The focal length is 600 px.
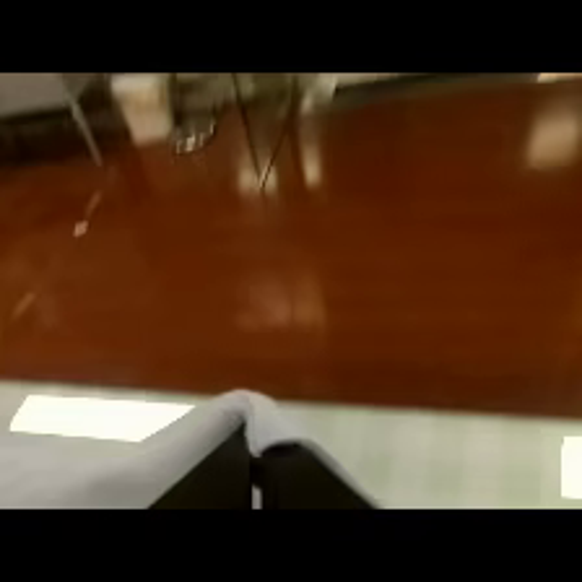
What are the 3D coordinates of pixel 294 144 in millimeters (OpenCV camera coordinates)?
(142, -601, 1994)

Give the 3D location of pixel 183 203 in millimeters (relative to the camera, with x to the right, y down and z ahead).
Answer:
(-227, -393, 1952)

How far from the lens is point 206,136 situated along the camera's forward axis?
221.7cm

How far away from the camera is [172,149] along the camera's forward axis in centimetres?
223.1

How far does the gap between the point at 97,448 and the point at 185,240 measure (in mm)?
1094

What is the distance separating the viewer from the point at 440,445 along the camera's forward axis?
0.670 meters

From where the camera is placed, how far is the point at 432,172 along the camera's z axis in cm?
168.7

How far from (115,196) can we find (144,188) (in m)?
0.109

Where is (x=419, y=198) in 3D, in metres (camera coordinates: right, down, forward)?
(0.454, -0.340, 1.620)

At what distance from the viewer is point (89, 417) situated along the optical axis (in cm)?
83.0

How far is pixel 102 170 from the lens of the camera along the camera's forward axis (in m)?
2.277

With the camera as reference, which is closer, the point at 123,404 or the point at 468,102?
the point at 123,404

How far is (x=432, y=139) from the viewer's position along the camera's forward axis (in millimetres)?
1806

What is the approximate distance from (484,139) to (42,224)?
147.5 centimetres

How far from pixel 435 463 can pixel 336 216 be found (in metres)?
1.102

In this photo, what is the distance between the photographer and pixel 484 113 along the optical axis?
182.8cm

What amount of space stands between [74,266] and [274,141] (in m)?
0.795

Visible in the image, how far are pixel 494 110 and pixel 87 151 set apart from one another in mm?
1531

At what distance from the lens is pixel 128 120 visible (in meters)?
2.397

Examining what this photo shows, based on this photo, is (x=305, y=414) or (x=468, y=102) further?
(x=468, y=102)
